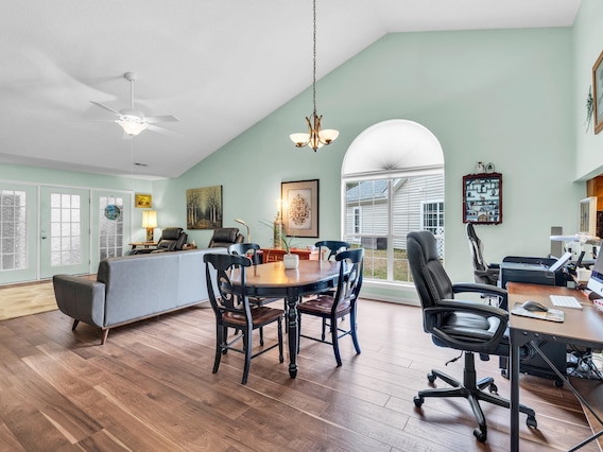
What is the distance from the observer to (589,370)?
243 centimetres

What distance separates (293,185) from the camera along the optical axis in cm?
562

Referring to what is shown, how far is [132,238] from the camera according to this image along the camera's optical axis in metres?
7.87

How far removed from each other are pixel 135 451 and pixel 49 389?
1129 mm

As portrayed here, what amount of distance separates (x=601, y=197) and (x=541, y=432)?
319 cm

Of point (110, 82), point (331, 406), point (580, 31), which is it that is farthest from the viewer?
point (110, 82)

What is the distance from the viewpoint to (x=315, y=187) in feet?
17.6

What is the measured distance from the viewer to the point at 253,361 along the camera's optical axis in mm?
2731

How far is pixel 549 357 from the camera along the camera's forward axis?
2.34 metres

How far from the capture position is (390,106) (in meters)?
4.66

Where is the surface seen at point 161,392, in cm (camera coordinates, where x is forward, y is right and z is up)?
(221, -102, -121)

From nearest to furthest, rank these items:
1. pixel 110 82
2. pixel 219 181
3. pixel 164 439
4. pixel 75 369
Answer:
1. pixel 164 439
2. pixel 75 369
3. pixel 110 82
4. pixel 219 181

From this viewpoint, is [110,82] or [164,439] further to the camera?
[110,82]

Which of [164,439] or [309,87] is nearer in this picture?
[164,439]

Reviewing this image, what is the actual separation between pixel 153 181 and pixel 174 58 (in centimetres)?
495

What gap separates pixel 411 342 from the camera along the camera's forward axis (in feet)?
10.3

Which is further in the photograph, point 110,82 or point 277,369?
point 110,82

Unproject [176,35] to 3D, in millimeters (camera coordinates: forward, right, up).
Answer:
(3731, -1539, 2349)

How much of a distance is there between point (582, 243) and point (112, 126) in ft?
20.7

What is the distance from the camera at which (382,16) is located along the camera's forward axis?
4.22 m

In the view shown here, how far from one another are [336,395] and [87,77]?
468 cm

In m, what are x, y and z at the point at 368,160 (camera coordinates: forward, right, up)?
(5.02, 1.09, 1.06)

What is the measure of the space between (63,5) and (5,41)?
84 cm
